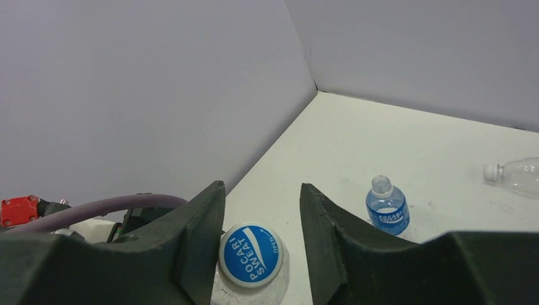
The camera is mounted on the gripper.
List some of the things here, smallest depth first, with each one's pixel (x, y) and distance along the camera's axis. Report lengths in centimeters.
- clear plastic bottle: [388, 210], 42.9 cm
- clear plastic bottle: [521, 177], 50.9 cm

